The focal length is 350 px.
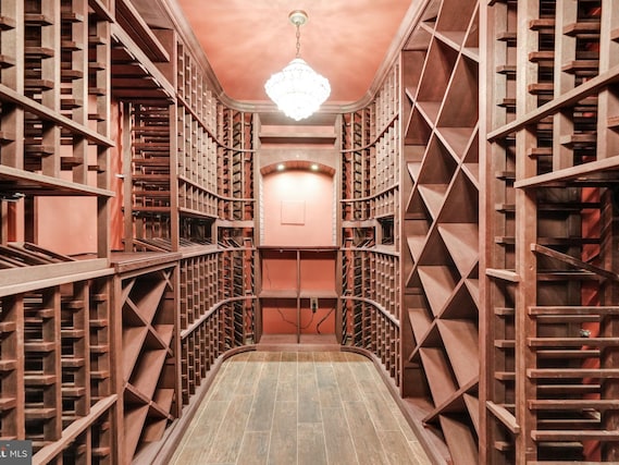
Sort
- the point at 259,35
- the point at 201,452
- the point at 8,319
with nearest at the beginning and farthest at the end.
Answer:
the point at 8,319 → the point at 201,452 → the point at 259,35

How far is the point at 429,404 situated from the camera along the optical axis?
2.53 m

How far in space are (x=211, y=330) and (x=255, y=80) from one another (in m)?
2.52

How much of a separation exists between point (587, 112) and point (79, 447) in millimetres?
2256

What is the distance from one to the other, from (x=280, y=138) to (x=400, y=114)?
1.80 m

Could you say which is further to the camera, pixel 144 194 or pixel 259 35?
pixel 259 35

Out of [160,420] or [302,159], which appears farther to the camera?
[302,159]

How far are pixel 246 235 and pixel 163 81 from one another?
7.30 ft

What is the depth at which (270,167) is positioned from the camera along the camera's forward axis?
163 inches

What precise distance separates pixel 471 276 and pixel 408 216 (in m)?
0.78

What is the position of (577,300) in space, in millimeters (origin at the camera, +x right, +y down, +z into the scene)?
(1021, 257, 1367)

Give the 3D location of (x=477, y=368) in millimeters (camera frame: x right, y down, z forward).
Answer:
(858, 697, 1827)

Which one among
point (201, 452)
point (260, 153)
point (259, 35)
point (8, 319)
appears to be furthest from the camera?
point (260, 153)

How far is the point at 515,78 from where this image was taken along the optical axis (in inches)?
55.2

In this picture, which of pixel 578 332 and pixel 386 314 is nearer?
pixel 578 332

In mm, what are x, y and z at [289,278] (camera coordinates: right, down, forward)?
(-248, 568, 4399)

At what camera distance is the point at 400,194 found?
2641 mm

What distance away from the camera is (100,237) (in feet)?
4.66

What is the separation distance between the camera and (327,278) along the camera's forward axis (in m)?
4.41

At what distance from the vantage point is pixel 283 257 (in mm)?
4390

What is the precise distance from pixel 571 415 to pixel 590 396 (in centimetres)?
13

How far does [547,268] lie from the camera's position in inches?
56.8

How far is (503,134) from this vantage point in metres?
1.34
